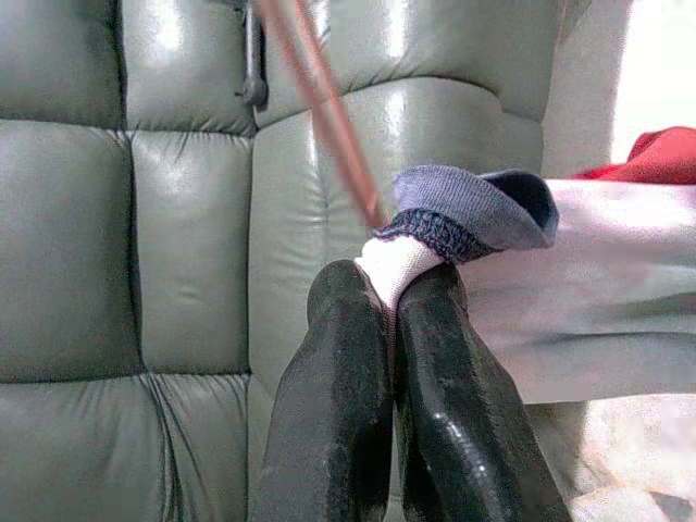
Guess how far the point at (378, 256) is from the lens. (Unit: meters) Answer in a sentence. In camera coordinates, the point at (378, 256) has a depth of 0.082 meters.
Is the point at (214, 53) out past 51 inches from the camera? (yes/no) no
